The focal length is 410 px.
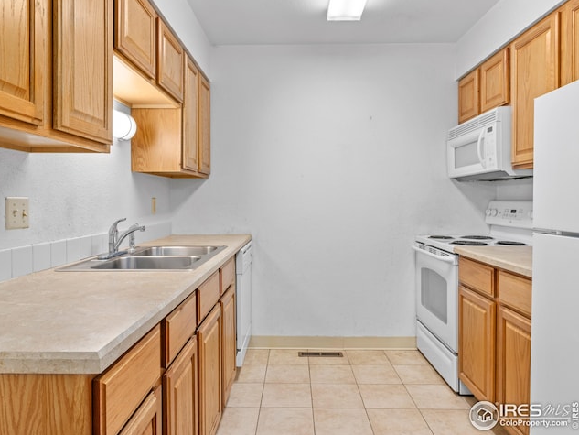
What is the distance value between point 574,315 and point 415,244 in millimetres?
1907

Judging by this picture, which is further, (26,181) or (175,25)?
(175,25)

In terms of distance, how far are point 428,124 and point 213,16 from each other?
5.89 ft

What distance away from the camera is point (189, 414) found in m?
1.44

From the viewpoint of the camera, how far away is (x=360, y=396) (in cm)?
244

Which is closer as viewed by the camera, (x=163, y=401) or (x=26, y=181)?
(x=163, y=401)

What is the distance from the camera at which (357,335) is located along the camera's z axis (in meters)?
3.26

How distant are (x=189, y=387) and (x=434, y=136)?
2646mm

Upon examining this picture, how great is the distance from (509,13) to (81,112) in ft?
7.93

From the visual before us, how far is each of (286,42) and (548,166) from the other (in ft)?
7.51

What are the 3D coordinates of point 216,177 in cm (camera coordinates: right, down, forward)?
(-59, -32, 326)

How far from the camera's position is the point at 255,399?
7.83 feet

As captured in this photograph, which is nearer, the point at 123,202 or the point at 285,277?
the point at 123,202

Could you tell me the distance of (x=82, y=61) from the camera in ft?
4.19

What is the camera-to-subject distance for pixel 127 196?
2.44 m

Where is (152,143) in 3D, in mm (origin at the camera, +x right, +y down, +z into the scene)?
(-853, -461, 2526)

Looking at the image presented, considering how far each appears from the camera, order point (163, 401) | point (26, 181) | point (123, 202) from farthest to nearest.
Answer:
1. point (123, 202)
2. point (26, 181)
3. point (163, 401)

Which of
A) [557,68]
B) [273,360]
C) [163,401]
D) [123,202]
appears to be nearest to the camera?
[163,401]

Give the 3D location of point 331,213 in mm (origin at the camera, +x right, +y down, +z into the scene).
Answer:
(336, -29, 3250)

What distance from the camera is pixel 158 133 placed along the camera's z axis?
99.2 inches

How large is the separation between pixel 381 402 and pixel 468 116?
6.85 ft

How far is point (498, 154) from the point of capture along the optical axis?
2.42 metres

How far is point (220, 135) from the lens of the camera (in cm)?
325
